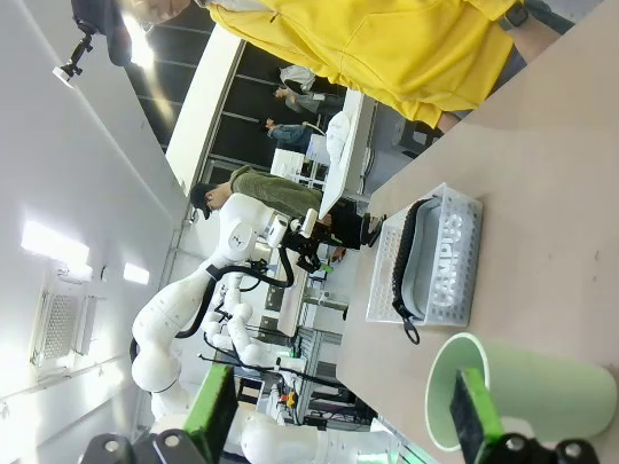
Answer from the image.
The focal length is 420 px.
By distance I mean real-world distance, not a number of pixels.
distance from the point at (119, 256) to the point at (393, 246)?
361 cm
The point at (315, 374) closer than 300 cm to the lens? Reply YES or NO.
YES
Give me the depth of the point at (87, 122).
262 cm
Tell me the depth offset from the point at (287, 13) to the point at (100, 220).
255 cm
